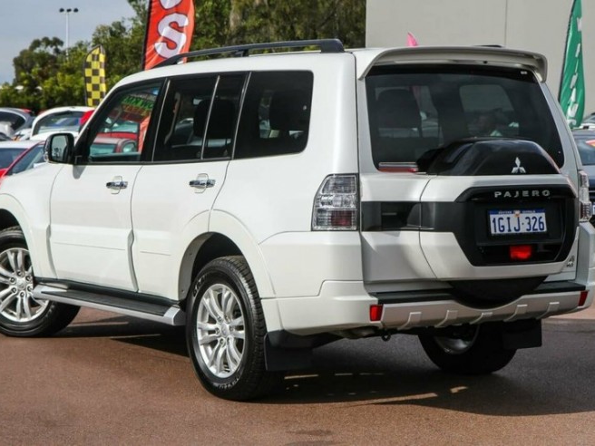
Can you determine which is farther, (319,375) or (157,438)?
(319,375)

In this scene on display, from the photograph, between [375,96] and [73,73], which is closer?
[375,96]

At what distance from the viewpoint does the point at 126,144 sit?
324 inches

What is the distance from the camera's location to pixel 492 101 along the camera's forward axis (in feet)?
22.9

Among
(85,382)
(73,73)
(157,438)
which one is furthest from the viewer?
(73,73)

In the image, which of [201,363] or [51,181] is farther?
[51,181]

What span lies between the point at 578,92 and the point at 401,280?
61.1 feet

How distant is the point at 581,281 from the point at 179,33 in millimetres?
12385

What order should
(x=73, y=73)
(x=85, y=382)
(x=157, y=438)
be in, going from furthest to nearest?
(x=73, y=73)
(x=85, y=382)
(x=157, y=438)

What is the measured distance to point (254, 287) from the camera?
6.72 metres

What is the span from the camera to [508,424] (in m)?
6.50

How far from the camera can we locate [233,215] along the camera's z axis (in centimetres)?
682

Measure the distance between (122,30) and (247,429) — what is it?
67.3m

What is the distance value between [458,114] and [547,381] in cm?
198

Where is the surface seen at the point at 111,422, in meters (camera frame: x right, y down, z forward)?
(-1.01, 1.09, 6.51)

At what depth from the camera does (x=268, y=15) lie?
49.7 metres

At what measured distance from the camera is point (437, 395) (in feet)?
24.0

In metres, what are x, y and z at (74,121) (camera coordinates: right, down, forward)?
(-5.59, -2.54, 30.09)

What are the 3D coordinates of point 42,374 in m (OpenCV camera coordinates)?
(-1.67, 1.00, 7.86)

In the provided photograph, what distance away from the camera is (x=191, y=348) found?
7236 millimetres

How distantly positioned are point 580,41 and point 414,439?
19380 mm

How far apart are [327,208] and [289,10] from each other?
44.8 metres

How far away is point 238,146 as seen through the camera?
7044 millimetres
